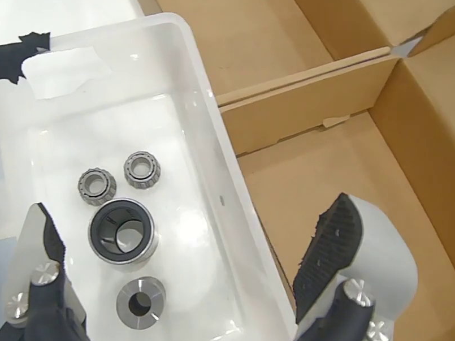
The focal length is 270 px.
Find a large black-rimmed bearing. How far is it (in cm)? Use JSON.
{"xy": [118, 229], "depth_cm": 24.9}
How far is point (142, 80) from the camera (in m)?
0.290
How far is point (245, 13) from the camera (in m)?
0.346
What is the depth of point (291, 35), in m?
0.339
